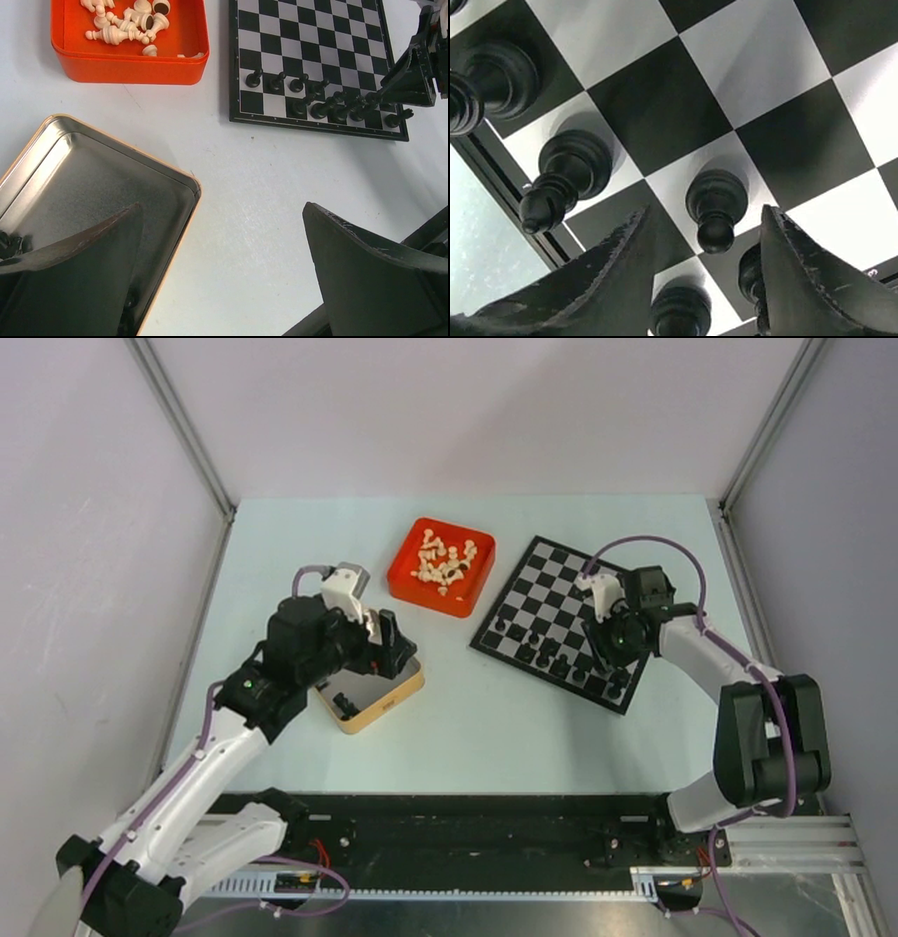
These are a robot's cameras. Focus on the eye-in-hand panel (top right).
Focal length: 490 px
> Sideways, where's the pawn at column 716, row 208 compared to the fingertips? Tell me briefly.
It comes to 0.3 centimetres right.
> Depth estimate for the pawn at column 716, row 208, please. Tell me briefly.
15.7 centimetres.
